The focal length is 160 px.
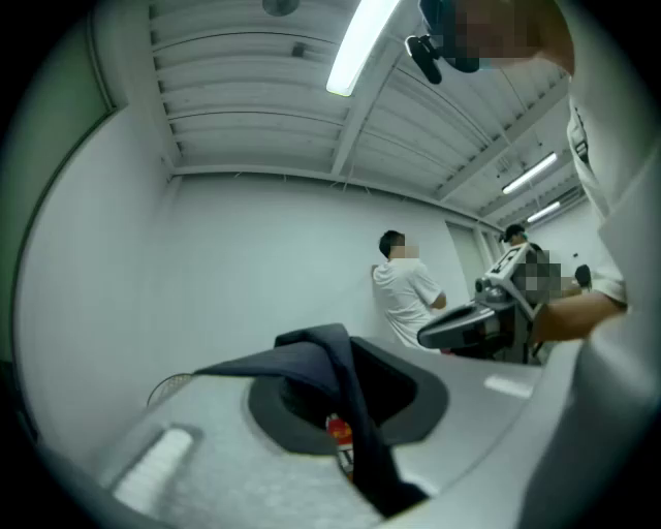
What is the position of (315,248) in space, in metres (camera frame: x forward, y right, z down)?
(1.596, -0.198, -0.162)

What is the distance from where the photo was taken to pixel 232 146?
4.231ft

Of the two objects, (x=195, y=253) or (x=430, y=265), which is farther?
(x=430, y=265)

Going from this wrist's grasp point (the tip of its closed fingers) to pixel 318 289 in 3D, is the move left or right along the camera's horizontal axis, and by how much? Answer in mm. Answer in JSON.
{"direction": "left", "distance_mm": 161}

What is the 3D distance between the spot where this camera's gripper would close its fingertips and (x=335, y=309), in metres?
1.393

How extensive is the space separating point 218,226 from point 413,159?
2.519 m

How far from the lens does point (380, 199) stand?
2188mm

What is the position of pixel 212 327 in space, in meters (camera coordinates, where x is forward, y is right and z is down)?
(1.051, -1.020, 0.525)

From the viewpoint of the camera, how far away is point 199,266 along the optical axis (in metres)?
1.159

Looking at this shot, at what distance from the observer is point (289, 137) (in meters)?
1.371

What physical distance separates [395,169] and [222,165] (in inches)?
86.30

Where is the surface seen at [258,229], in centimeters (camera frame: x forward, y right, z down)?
(146.4, -76.7, -34.7)

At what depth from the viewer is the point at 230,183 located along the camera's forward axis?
1.516 m

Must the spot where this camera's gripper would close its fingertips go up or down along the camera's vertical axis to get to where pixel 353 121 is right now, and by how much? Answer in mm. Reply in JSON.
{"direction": "up", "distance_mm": 1388}

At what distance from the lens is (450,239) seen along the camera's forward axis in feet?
8.357

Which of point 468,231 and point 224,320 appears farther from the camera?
point 468,231

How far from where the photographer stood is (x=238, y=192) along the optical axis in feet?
4.964

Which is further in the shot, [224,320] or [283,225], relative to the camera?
[283,225]

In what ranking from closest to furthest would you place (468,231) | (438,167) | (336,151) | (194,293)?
1. (194,293)
2. (336,151)
3. (438,167)
4. (468,231)

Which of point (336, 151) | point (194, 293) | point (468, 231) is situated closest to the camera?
point (194, 293)

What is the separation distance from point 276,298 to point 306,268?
40.0 cm

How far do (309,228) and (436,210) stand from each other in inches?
103.07

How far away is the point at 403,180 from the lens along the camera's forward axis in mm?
2140

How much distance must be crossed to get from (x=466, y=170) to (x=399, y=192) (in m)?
1.190

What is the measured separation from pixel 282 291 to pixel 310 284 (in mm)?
268

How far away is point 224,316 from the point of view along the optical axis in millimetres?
1117

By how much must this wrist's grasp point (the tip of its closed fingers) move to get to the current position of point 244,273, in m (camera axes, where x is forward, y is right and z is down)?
(1.183, -0.825, 0.030)
